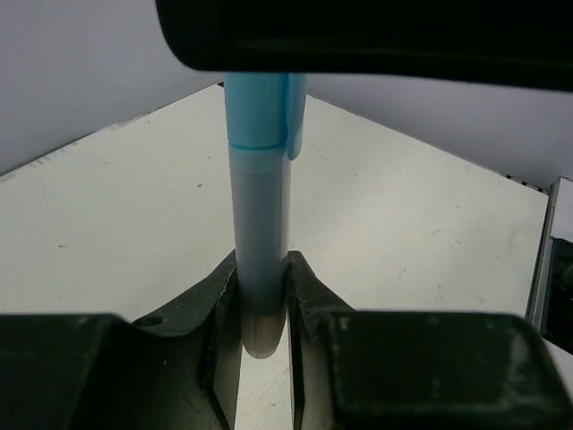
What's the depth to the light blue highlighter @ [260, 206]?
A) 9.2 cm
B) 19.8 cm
A
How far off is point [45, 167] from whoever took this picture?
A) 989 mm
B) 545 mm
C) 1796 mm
B
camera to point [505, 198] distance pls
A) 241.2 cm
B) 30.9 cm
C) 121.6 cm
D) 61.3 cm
D
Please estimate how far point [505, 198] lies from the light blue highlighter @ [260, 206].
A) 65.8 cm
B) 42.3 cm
A
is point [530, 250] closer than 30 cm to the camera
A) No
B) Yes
A
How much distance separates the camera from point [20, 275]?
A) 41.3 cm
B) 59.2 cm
A
